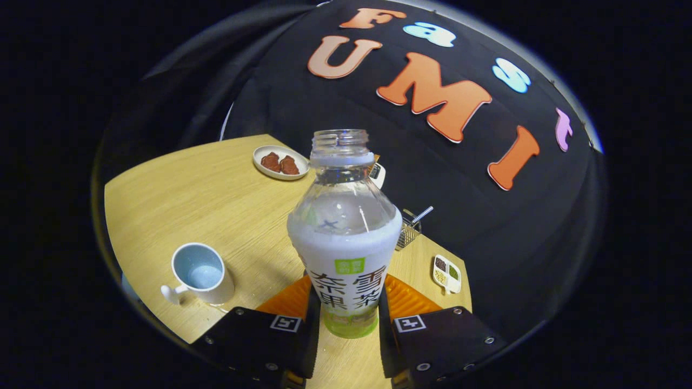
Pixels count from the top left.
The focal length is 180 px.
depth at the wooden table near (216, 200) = 334 mm.
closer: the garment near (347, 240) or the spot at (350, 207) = Not in the image.
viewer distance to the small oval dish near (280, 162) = 577 mm.
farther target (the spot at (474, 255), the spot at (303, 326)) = The spot at (474, 255).
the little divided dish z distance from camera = 491 mm.
